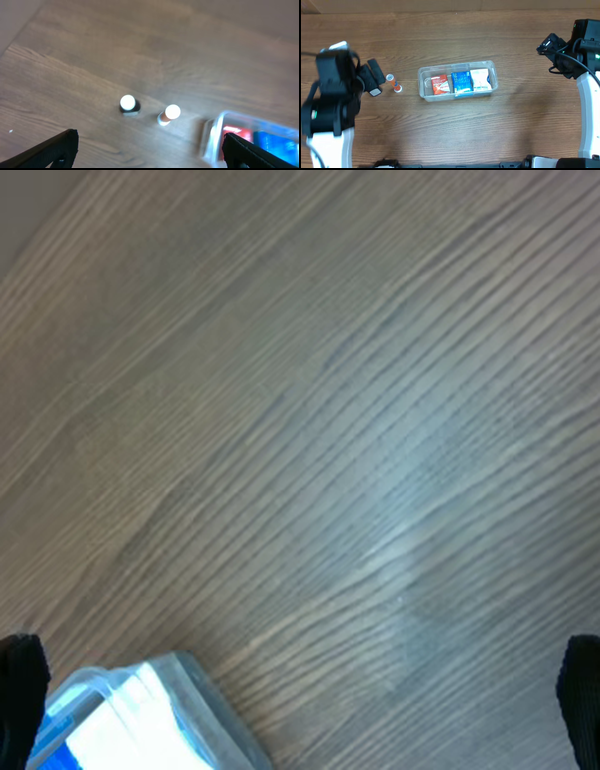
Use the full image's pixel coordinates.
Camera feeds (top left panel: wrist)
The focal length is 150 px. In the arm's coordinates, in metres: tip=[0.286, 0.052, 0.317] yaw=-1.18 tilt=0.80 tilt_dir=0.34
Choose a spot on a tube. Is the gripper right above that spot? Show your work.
Tube: at (169, 114)
Spot straight below the gripper: (142, 138)
Offset right in the picture ≈ 0.048 m
Offset up in the picture ≈ 0.044 m
Picture right, in the arm's axes = (cos(yaw), sin(yaw)) = (cos(-1.18), sin(-1.18)) = (0.381, -0.925)
Picture up, in the arm's axes = (-sin(yaw), cos(yaw)) = (0.925, 0.381)
Move = offset right × picture right + offset up × picture up = 0.048 × (0.381, -0.925) + 0.044 × (0.925, 0.381) = (0.059, -0.028) m
New position = tip + move = (0.286, 0.052) + (0.059, -0.028) = (0.345, 0.024) m
Distance to move = √(0.059² + (-0.028)²) = 0.065 m
Lined up (within 0.02 m)? 0.065 ≥ 0.02, so no
